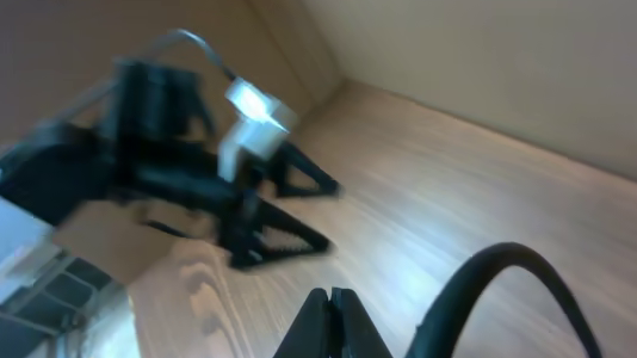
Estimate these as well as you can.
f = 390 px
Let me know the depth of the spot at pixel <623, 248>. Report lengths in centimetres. About 47.5 centimetres
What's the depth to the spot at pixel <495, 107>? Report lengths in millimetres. About 650 millimetres
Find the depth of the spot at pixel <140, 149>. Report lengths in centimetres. About 34.6 centimetres
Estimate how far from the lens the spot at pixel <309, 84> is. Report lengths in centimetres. About 103.0 centimetres
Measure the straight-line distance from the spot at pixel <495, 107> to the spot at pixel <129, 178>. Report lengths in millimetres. About 575 millimetres
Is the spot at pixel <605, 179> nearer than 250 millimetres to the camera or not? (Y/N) N
